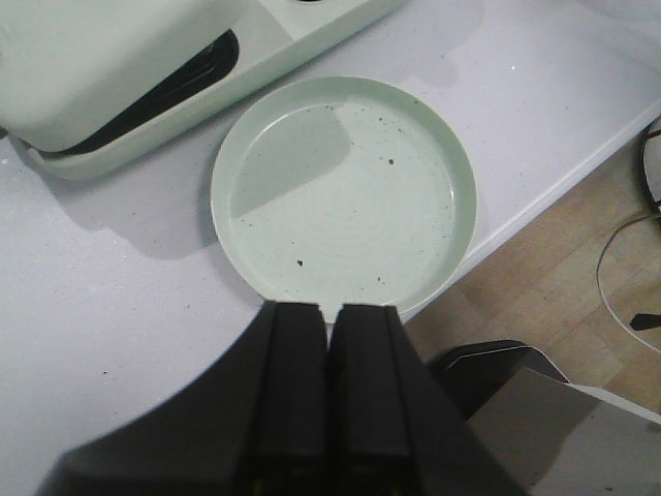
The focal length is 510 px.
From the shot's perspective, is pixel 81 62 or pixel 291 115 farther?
pixel 291 115

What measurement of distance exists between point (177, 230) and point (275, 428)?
29.8 cm

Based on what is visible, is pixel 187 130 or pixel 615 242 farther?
pixel 615 242

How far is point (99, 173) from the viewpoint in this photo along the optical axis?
32.7cm

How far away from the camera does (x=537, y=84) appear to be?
1.355ft

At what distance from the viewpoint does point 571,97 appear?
1.347 ft

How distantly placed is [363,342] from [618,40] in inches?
17.63

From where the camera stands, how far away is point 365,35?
1.370 feet

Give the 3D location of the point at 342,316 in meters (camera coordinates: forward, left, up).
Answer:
(0.107, -0.002, -0.019)

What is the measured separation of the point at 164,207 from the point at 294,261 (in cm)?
10.1

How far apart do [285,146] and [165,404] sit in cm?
31.0

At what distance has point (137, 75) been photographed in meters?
0.278

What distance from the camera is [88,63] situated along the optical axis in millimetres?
267

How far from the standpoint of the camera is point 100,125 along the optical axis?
29.0cm

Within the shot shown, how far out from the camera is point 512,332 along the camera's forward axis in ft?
3.782

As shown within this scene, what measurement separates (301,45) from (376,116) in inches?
3.10

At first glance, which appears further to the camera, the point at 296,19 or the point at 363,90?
the point at 363,90

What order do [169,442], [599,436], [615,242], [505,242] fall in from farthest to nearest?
[615,242] → [599,436] → [505,242] → [169,442]

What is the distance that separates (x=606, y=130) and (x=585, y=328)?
0.902 metres

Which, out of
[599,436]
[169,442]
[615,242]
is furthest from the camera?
[615,242]

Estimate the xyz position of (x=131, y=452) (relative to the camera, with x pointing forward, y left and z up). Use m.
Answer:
(0.065, 0.025, -0.029)

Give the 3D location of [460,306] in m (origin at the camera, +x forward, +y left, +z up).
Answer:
(1.163, -0.295, -0.186)

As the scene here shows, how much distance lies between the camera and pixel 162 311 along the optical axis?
13.19 inches
